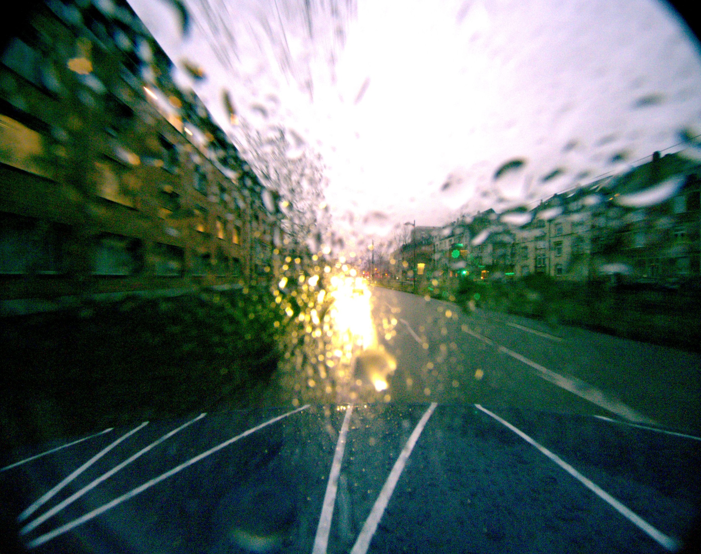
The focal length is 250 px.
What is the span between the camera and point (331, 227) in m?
14.7

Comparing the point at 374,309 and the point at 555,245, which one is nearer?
the point at 374,309

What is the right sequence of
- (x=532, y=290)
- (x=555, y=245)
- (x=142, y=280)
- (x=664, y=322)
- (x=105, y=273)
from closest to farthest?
(x=664, y=322)
(x=105, y=273)
(x=142, y=280)
(x=532, y=290)
(x=555, y=245)

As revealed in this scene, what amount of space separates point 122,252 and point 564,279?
2239 inches

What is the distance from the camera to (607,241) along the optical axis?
97.7 feet

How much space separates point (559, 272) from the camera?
4357 centimetres

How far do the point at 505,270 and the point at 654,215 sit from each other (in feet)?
133

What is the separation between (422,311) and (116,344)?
9439mm

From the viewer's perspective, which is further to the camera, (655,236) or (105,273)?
(655,236)

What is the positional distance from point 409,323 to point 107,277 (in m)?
14.1

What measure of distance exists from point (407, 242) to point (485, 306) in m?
17.6

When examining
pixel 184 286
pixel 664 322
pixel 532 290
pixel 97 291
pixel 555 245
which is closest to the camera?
pixel 664 322

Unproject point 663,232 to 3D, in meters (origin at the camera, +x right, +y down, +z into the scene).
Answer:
(37.60, -5.68, 29.72)

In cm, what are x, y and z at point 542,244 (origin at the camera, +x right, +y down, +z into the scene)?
(3622, -673, 4665)

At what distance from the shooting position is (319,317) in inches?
377

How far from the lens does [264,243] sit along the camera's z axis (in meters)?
37.6

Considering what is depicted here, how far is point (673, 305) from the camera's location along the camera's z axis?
994 cm

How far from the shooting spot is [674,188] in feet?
93.8

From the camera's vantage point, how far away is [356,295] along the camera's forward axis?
20960 millimetres

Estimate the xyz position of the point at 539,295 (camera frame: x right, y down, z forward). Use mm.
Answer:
(11493, 974, 15097)

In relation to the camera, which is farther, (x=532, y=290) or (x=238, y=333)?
(x=532, y=290)

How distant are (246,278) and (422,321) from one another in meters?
25.3

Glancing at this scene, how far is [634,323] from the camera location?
19.9ft
